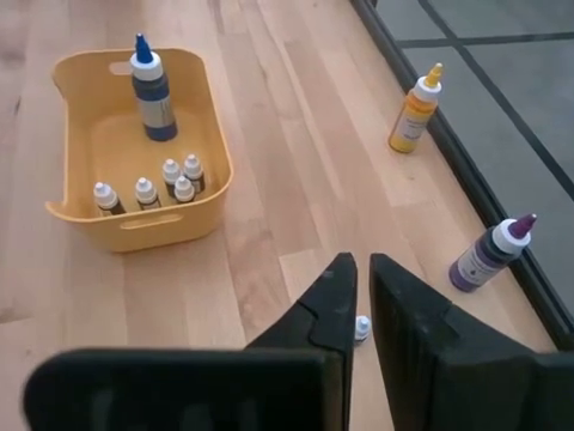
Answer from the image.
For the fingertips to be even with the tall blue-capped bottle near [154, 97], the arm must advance 30.7 cm.
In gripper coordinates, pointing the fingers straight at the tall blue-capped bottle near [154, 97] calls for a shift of 17.7 cm left and 2.9 cm up.
